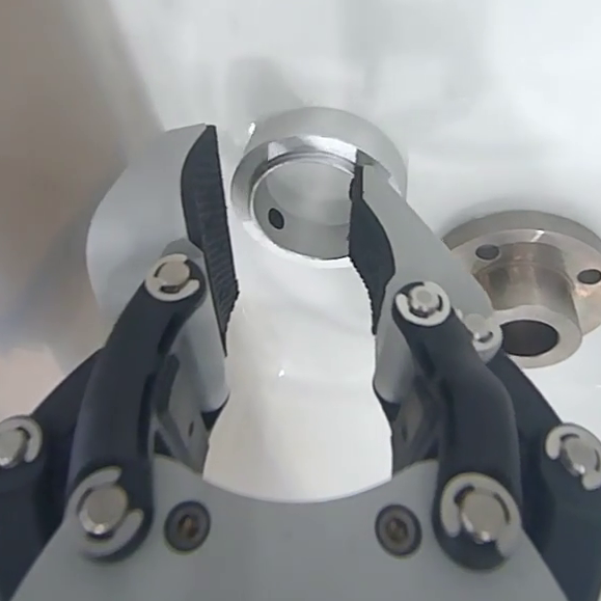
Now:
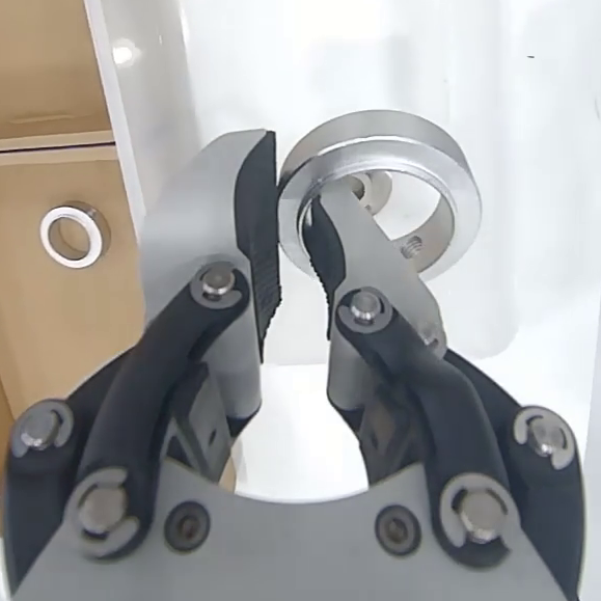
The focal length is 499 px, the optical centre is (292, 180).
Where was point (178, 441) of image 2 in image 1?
on the gripper
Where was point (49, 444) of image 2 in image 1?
on the gripper
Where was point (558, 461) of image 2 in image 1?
on the gripper
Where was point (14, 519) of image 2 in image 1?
on the gripper
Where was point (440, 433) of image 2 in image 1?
on the gripper
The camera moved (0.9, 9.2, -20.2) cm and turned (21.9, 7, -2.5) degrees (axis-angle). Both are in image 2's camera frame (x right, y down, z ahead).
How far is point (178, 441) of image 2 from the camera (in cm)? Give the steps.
Same point in image 1: it moves with the camera, so can't triangulate
Estimated depth ≈ 7.4 cm
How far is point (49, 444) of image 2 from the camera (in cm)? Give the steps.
Same point in image 1: it moves with the camera, so can't triangulate
Estimated depth ≈ 7.2 cm
